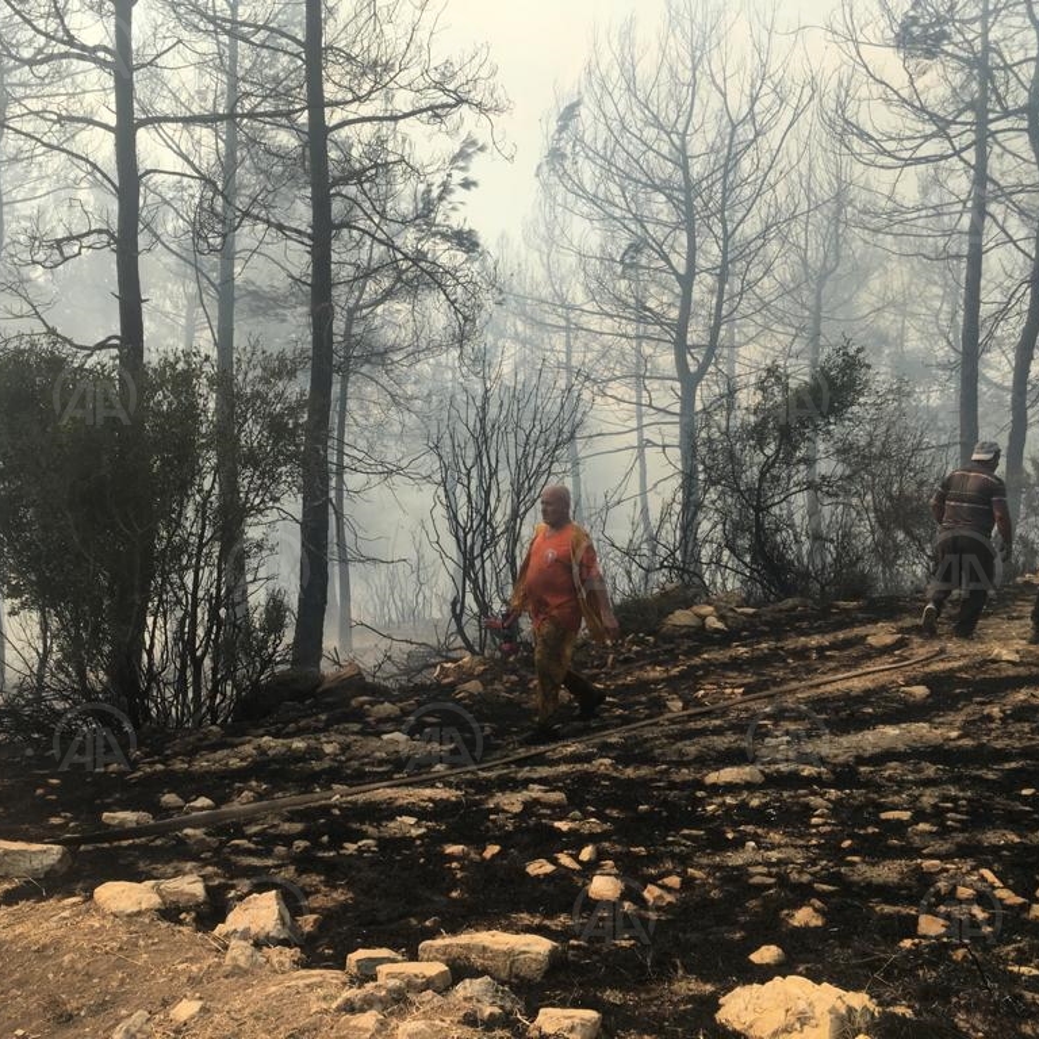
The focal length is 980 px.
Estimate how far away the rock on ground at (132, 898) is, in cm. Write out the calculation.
Opposite edges: (92, 899), (162, 900)
Real size ≈ 27.2 cm
Size in pixels = √((162 − 92)² + (900 − 899)²) = 70 px
Depth = focal length × real size ÷ size in pixels = 980 × 27.2 ÷ 70 = 380.8 cm
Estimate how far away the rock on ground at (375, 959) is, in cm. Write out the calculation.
Opposite edges: (345, 963), (402, 959)
Real size ≈ 18.3 cm
Size in pixels = √((402 − 345)² + (963 − 959)²) = 57 px
Depth = focal length × real size ÷ size in pixels = 980 × 18.3 ÷ 57 = 314.6 cm
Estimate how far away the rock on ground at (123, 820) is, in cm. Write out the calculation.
Opposite edges: (100, 820), (153, 819)
Real size ≈ 27.1 cm
Size in pixels = √((153 − 100)² + (820 − 819)²) = 53 px
Depth = focal length × real size ÷ size in pixels = 980 × 27.1 ÷ 53 = 501.1 cm
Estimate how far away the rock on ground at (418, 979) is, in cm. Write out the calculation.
Opposite edges: (375, 978), (452, 978)
Real size ≈ 23.3 cm
Size in pixels = 452 − 375 = 77 px
Depth = focal length × real size ÷ size in pixels = 980 × 23.3 ÷ 77 = 296.5 cm
